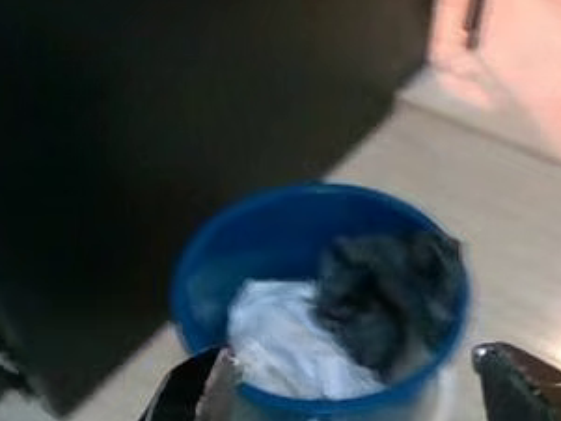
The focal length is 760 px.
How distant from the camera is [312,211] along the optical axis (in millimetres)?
882

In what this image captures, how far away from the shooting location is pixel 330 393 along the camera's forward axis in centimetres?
78.6

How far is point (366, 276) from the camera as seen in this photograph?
85.9 cm

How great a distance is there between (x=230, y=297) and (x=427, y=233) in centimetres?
25.3

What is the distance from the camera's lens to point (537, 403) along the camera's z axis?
0.088 meters

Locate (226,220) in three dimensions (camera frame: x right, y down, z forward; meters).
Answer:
(-0.059, 0.012, 0.833)

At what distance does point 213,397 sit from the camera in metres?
0.097

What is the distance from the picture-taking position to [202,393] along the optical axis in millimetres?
92

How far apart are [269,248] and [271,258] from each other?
0.015 meters

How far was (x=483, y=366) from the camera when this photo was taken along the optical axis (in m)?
0.110

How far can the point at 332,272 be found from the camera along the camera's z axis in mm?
877

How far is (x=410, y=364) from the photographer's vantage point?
83.1cm

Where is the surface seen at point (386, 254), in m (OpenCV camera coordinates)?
(0.117, 0.049, 0.839)

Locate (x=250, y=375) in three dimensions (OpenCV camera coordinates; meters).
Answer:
(-0.033, 0.182, 0.835)
